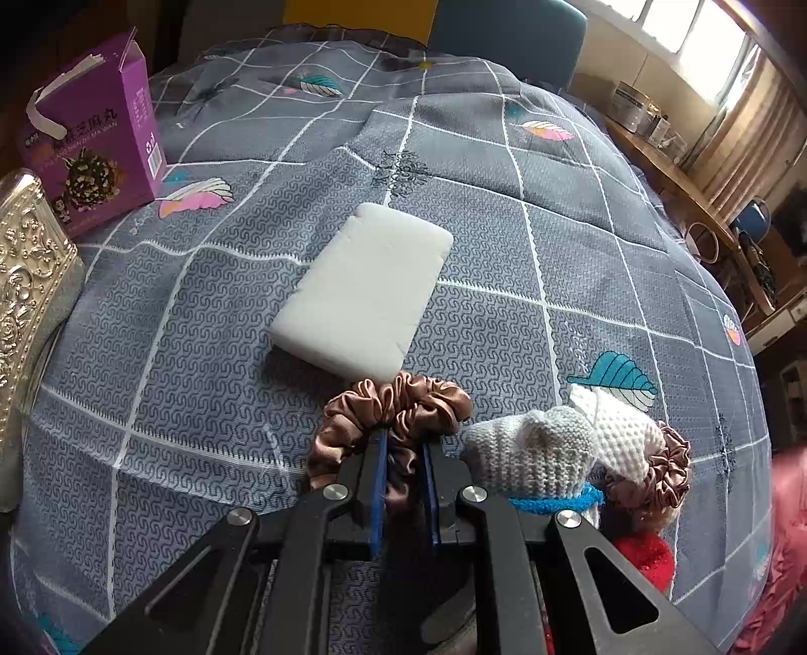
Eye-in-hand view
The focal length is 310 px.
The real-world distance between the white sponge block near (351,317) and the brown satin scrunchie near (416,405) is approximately 1.8 inches.
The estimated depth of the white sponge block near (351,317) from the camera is 4.9 inches.
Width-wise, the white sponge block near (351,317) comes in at 2.2 inches.
